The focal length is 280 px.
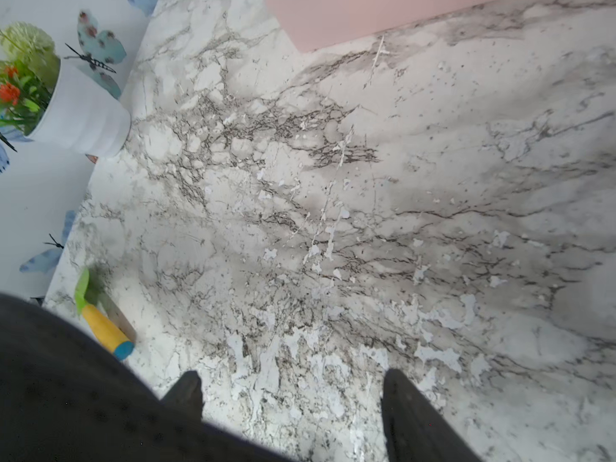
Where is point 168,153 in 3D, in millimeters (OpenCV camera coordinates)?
(-205, -107, 398)

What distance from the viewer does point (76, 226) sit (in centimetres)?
50.2

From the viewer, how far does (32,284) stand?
1.736 ft

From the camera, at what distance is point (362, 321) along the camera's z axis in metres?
0.221

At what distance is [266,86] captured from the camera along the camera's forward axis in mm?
327

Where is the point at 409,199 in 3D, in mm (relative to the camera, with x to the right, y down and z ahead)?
(77, -22, 224)

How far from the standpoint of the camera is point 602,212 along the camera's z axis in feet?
0.569

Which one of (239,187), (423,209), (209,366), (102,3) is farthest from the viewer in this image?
(102,3)

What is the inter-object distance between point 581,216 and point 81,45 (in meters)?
0.738

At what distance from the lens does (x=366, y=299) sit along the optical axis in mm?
224

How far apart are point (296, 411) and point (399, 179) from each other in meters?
0.191

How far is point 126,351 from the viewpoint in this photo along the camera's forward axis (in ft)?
1.107

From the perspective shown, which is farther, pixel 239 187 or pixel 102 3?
pixel 102 3

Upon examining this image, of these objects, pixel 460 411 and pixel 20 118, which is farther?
pixel 20 118

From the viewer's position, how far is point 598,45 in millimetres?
190

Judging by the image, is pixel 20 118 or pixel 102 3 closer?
pixel 20 118

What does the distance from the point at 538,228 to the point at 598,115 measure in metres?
0.071

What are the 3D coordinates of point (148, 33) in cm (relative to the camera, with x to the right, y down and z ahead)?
(-31.3, -36.0, 52.2)

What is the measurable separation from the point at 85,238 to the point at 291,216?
433mm

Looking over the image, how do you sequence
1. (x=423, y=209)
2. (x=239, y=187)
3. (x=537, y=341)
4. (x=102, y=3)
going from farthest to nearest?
(x=102, y=3)
(x=239, y=187)
(x=423, y=209)
(x=537, y=341)

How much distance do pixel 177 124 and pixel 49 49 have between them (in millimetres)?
212

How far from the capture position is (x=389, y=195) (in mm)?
232

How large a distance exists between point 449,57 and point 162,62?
0.458 metres
